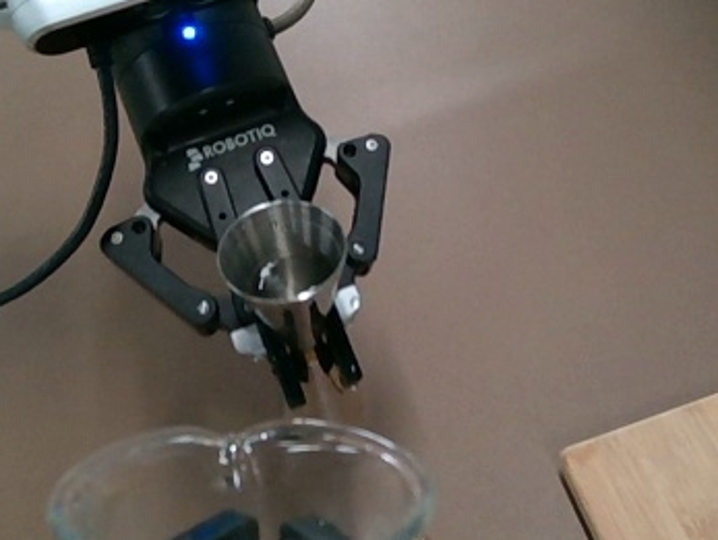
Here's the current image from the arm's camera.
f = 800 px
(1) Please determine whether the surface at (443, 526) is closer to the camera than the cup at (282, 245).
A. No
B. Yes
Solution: A. No
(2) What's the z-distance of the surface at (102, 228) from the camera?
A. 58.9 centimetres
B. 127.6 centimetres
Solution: A. 58.9 centimetres
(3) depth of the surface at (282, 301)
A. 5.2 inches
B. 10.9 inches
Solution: B. 10.9 inches
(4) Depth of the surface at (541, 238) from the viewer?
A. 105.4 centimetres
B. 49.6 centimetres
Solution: B. 49.6 centimetres
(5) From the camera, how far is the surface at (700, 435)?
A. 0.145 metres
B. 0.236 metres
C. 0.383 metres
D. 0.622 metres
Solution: C. 0.383 metres
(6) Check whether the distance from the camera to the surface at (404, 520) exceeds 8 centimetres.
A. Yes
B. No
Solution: A. Yes
